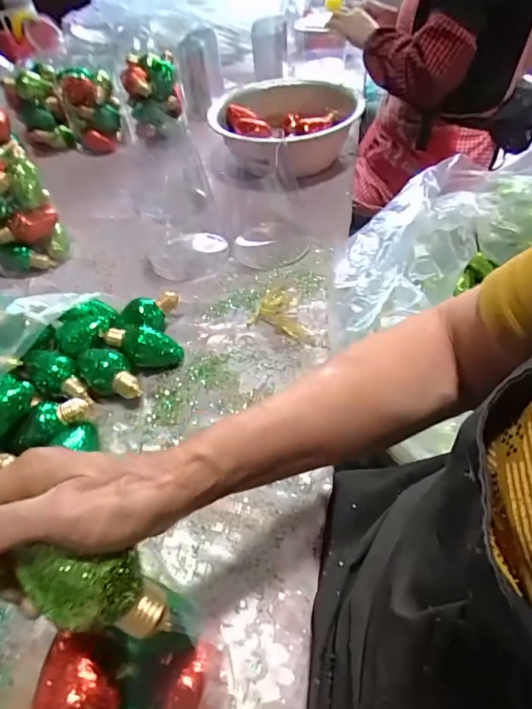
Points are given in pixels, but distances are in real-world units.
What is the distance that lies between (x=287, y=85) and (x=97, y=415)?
2.599 feet

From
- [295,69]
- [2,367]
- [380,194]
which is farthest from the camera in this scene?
[295,69]

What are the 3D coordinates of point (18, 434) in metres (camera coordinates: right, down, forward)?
(-0.262, 0.084, 0.482)

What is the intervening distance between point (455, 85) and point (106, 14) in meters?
1.176

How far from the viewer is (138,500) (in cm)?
21.9

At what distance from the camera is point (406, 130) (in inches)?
40.37

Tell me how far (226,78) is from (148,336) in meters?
1.000

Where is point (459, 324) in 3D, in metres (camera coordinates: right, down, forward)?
(0.124, -0.019, 0.294)

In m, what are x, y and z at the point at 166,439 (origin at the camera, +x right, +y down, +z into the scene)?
(-0.109, 0.094, 0.504)

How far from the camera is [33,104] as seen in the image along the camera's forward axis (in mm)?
969

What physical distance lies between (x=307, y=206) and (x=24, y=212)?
452mm

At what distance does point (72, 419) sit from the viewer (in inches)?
19.32

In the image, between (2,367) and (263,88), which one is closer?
(2,367)

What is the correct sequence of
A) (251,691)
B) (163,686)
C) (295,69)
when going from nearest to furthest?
(163,686), (251,691), (295,69)

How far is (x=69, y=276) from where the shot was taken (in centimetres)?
72.4

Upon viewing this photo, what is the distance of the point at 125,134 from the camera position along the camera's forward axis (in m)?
1.010

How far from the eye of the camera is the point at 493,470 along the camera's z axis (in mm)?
180

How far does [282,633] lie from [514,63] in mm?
1098

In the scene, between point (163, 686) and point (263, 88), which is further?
point (263, 88)

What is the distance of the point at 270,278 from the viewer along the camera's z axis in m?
0.676

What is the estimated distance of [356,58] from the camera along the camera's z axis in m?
1.259

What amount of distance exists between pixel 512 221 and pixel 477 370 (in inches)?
20.83

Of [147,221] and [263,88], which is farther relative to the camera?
[263,88]
